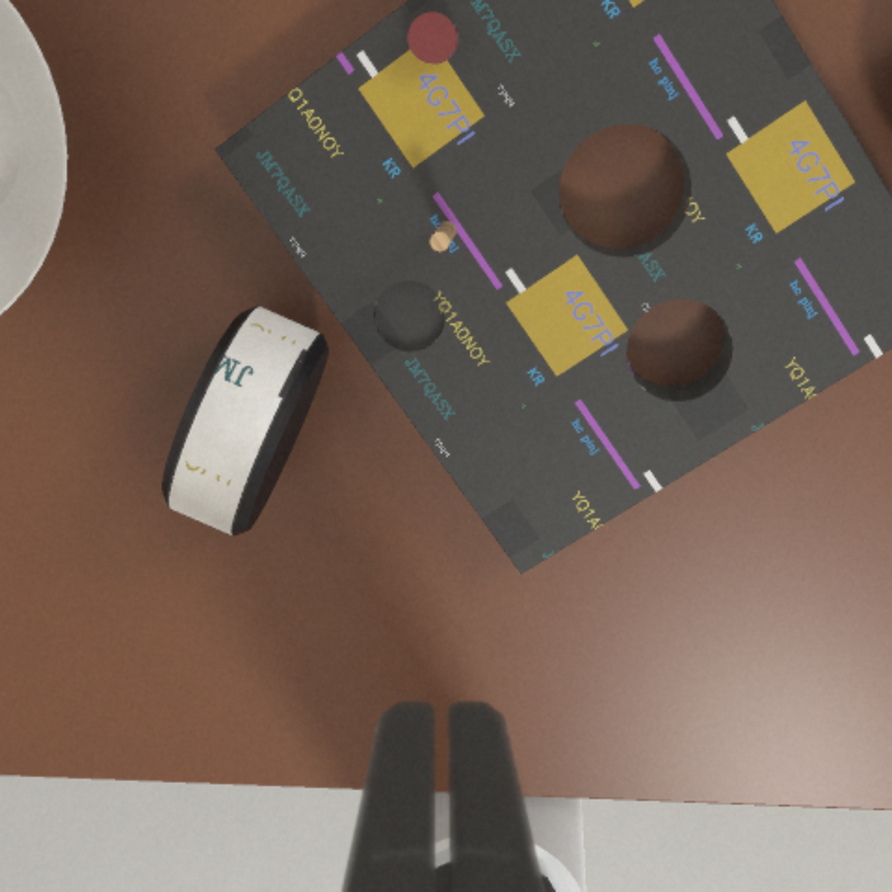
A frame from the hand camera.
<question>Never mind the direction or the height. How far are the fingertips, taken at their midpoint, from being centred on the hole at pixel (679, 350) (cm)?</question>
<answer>7.9</answer>
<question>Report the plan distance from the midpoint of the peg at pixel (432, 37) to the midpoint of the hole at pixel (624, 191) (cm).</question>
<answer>8.9</answer>
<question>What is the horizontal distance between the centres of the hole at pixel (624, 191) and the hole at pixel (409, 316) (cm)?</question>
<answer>9.3</answer>
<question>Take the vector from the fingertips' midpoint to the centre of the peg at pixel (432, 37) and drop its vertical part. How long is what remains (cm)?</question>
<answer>7.1</answer>
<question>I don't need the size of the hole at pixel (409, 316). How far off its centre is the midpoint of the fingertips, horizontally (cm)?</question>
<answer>5.8</answer>
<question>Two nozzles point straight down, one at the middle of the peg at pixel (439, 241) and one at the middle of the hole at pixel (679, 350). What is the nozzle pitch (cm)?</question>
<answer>9.9</answer>
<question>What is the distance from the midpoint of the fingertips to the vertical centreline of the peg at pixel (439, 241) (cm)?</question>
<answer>2.9</answer>
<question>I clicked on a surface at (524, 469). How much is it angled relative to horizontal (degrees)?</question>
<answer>0</answer>
